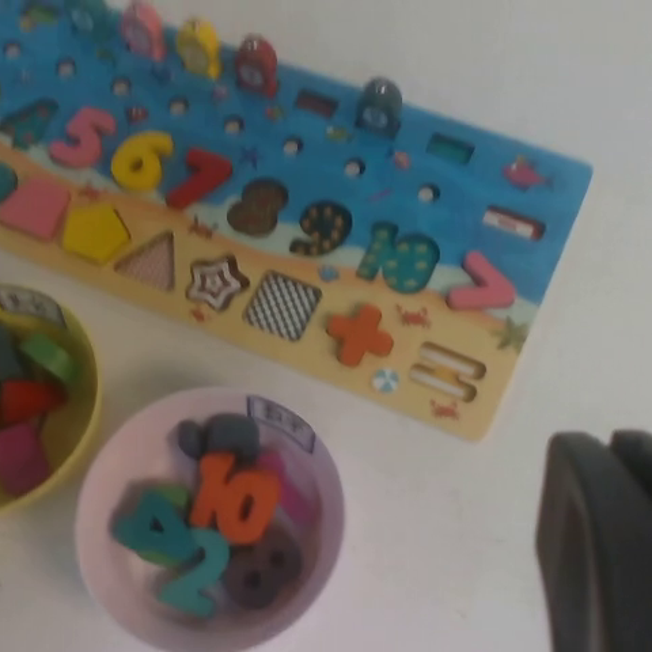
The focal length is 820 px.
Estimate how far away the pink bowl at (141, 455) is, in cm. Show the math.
Real size ≈ 11.9 cm
Edge pixels: (76, 520), (342, 520)
Size in the image = 342 - 76 = 266 px
Distance = focal length · real size / size in the image = 820 · 11.9 / 266 = 36.7 cm
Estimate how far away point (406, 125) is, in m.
0.48
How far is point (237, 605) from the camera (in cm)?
38.1
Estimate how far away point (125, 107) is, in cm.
49.7
